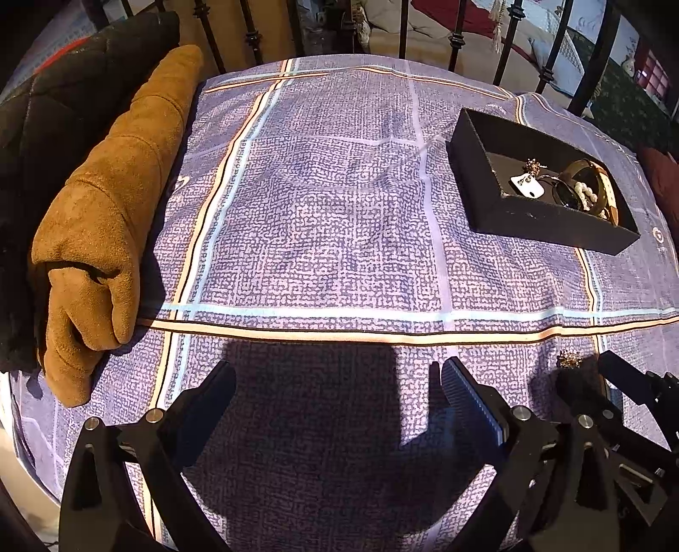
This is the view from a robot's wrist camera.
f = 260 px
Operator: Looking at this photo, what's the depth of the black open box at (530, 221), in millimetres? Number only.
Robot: 136
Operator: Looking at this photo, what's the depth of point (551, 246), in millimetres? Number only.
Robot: 155
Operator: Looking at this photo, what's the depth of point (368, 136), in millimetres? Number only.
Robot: 194
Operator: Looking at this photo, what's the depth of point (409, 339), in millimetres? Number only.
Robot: 130
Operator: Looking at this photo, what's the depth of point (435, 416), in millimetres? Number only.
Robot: 113
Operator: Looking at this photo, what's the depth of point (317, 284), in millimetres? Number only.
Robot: 145
